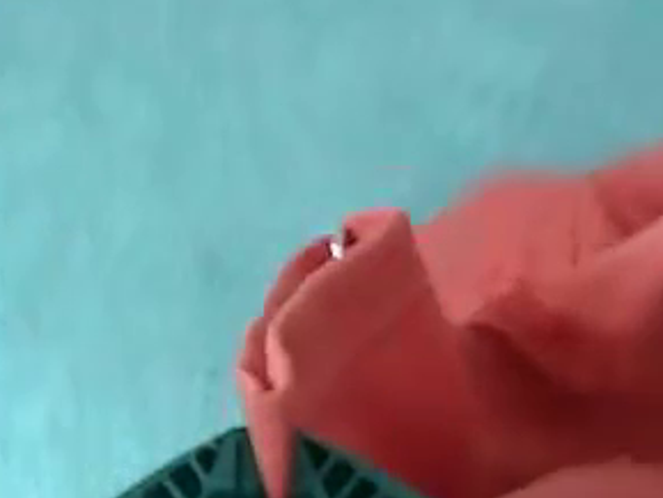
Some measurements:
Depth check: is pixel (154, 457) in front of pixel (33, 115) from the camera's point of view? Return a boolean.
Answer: true
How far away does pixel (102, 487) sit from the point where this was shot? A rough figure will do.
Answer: 39 cm
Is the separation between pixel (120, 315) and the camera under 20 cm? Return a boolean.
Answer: false
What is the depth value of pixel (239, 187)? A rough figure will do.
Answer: 43 cm
